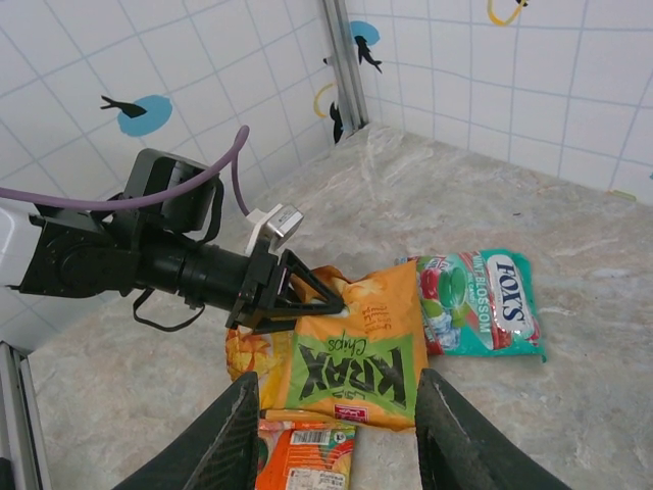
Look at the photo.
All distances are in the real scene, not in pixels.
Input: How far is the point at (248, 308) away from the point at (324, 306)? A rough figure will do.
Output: About 3 in.
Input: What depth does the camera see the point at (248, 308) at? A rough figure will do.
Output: About 14 in.
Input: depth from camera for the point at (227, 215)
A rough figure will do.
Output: About 27 in.
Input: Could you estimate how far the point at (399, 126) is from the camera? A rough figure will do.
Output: About 31 in.
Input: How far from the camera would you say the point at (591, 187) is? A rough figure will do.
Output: About 22 in.
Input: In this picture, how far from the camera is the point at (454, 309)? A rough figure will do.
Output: About 16 in.
